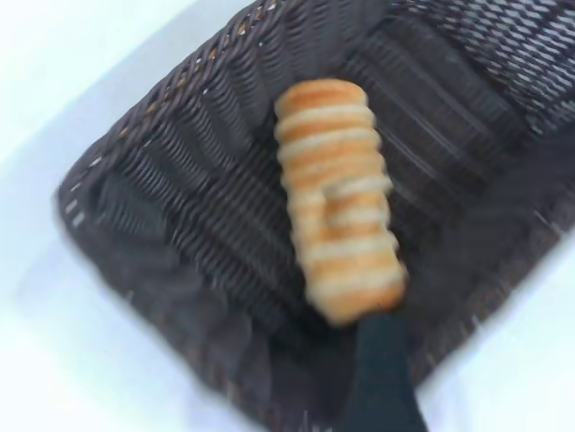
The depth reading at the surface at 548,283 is 39 cm.
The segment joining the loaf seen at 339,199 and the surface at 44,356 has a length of 21 cm.
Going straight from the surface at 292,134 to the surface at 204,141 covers 5 cm.
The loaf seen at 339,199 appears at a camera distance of 33 cm.
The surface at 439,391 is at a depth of 38 cm.
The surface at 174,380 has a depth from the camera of 37 cm.
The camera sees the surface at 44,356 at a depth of 37 cm.
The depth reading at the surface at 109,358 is 37 cm.
